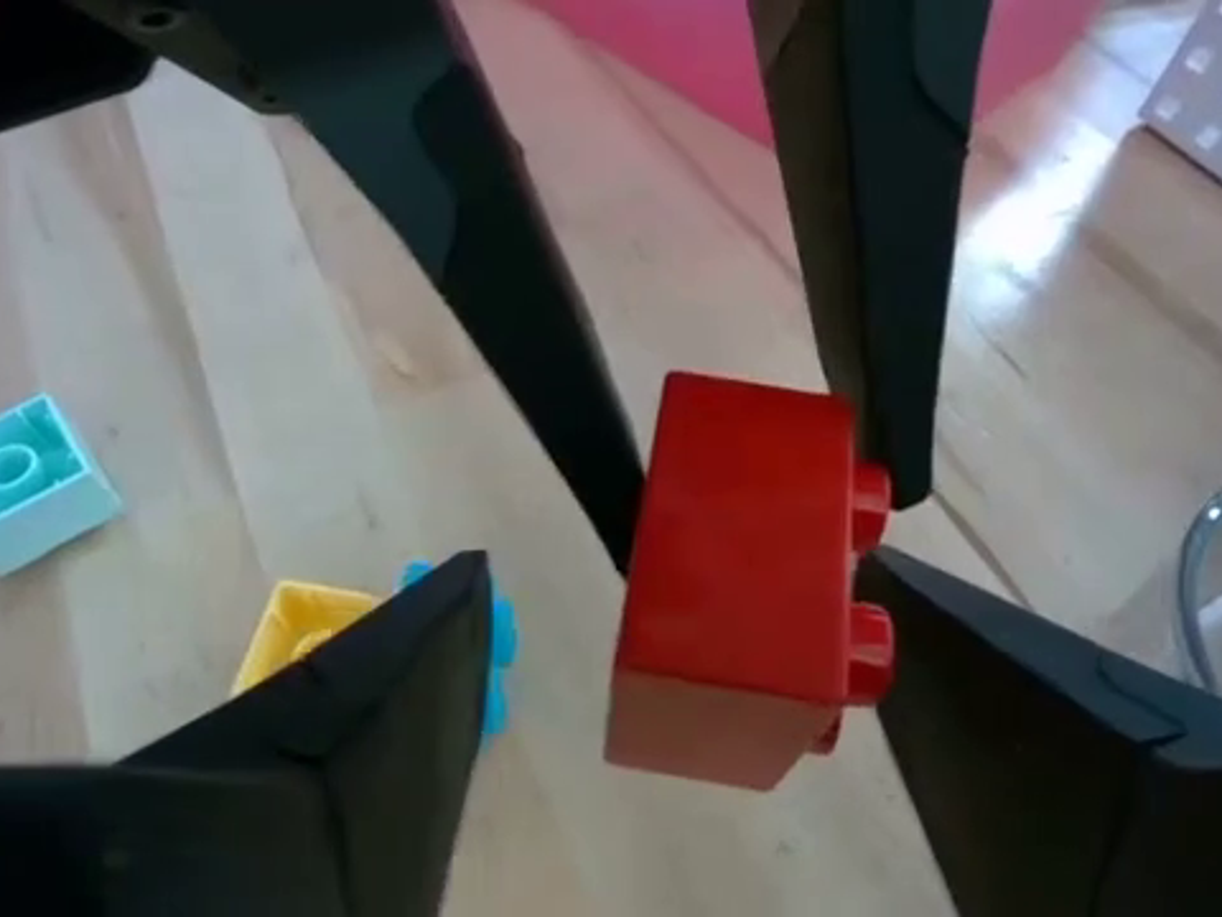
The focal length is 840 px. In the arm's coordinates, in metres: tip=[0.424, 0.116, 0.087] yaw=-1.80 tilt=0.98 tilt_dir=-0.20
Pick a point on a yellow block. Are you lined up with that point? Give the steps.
Yellow block: pixel (314, 610)
Going straight down, the gripper lands at: (691, 598)
Error right in the picture ≈ -0.081 m
Error up in the picture ≈ 0.033 m
Picture right, in the arm's axes = (cos(yaw), sin(yaw)) = (cos(-1.80), sin(-1.80)) = (-0.227, -0.974)
Picture up, in the arm's axes = (-sin(yaw), cos(yaw)) = (0.974, -0.227)
Move = error right × picture right + error up × picture up = -0.081 × (-0.227, -0.974) + 0.033 × (0.974, -0.227) = (0.051, 0.071) m
Goal = tip + move = (0.424, 0.116) + (0.051, 0.071) = (0.475, 0.187) m
Length of the move = √(0.051² + 0.071²) = 0.087 m
Lined up (within 0.02 m)? 0.087 ≥ 0.02, so no
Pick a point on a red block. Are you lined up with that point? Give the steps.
Red block: pixel (749, 648)
Going straight down, the gripper lands at: (691, 598)
Error right in the picture ≈ 0.003 m
Error up in the picture ≈ -0.020 m
Picture right, in the arm's axes = (cos(yaw), sin(yaw)) = (cos(-1.80), sin(-1.80)) = (-0.227, -0.974)
Picture up, in the arm's axes = (-sin(yaw), cos(yaw)) = (0.974, -0.227)
Move = error right × picture right + error up × picture up = 0.003 × (-0.227, -0.974) + (-0.020) × (0.974, -0.227) = (-0.020, 0.002) m
Goal = tip + move = (0.424, 0.116) + (-0.020, 0.002) = (0.404, 0.118) m
Length of the move = √((-0.020)² + 0.002²) = 0.02010 m
Lined up (within 0.02 m)? 0.02010 ≥ 0.02, so no
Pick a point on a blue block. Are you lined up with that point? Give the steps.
Blue block: pixel (24, 495)
Going straight down, the gripper lands at: (691, 598)
Error right in the picture ≈ -0.160 m
Error up in the picture ≈ 0.061 m
Picture right, in the arm's axes = (cos(yaw), sin(yaw)) = (cos(-1.80), sin(-1.80)) = (-0.227, -0.974)
Picture up, in the arm's axes = (-sin(yaw), cos(yaw)) = (0.974, -0.227)
Move = error right × picture right + error up × picture up = -0.160 × (-0.227, -0.974) + 0.061 × (0.974, -0.227) = (0.096, 0.142) m
Goal = tip + move = (0.424, 0.116) + (0.096, 0.142) = (0.520, 0.258) m
Length of the move = √(0.096² + 0.142²) = 0.171 m
Lined up (within 0.02 m)? 0.171 ≥ 0.02, so no
